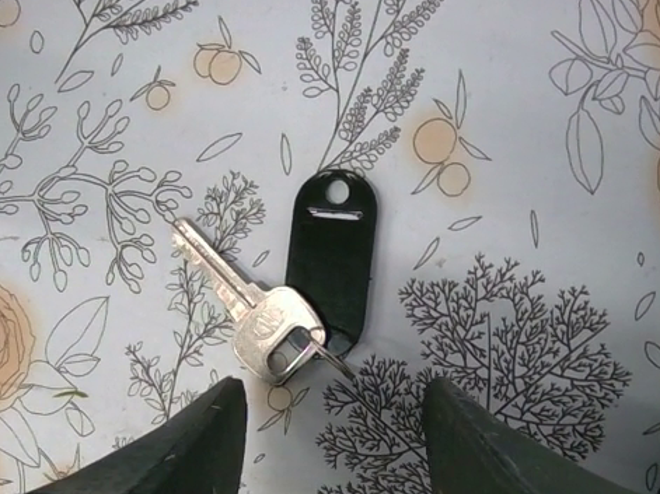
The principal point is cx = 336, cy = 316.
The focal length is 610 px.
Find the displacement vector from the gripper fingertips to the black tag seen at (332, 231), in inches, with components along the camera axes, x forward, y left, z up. (0.2, 0.0, 1.6)
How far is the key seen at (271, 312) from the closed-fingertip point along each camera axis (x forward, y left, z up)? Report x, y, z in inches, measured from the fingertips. (0.4, 0.6, 0.8)
